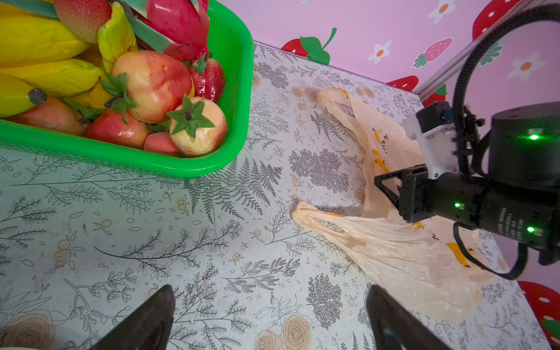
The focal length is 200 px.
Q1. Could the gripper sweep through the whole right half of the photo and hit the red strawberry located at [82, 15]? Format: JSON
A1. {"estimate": "no"}

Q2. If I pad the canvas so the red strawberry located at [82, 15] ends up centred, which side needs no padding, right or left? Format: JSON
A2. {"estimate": "right"}

